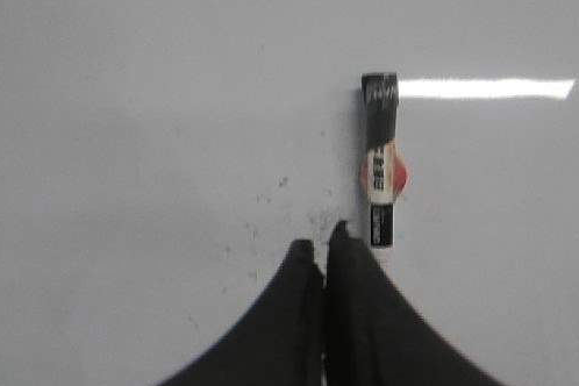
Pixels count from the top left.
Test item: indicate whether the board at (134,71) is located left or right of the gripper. left
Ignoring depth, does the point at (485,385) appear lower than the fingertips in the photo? yes
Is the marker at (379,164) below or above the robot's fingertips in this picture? above
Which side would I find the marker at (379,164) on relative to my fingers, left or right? right
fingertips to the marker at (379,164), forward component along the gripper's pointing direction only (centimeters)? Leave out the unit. 22.0
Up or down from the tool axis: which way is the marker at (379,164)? down
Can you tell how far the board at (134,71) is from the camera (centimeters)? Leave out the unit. 36.4
